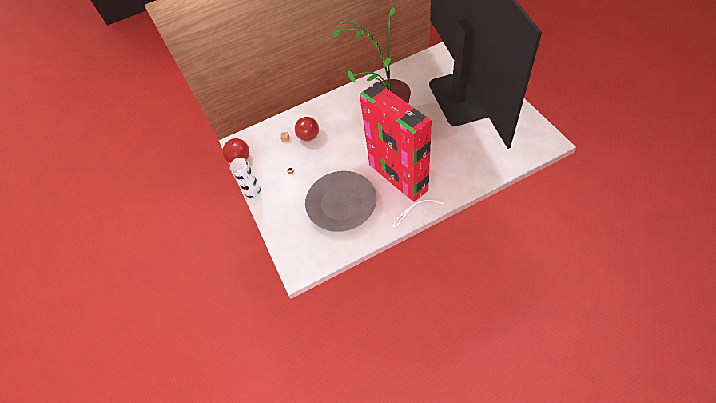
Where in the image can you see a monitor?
(485, 61)

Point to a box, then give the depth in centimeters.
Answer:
[396, 140], 113.9 centimeters

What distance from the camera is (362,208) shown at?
1299 millimetres

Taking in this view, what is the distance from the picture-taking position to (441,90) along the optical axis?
1.509 meters

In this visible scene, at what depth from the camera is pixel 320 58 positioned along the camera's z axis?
1.709 m

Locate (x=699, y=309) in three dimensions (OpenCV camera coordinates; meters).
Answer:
(1.245, 0.395, 1.661)

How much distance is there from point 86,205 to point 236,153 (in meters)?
1.279

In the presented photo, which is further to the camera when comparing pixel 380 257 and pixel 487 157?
pixel 380 257

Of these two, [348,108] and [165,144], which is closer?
[348,108]

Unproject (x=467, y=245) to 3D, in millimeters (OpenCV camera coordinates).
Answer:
(454, 181, 1897)

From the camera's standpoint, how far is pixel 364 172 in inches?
54.13

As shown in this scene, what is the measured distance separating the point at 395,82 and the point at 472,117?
0.869ft

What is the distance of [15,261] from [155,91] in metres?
1.126

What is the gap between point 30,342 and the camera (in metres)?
1.869

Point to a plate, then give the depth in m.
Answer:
(340, 201), 1.323 m

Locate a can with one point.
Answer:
(244, 177)

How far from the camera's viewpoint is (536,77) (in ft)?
7.769

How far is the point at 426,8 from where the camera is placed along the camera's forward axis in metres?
1.767

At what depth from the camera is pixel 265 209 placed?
4.395 feet

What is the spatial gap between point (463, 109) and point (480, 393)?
3.192 ft

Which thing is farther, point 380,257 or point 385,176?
point 380,257
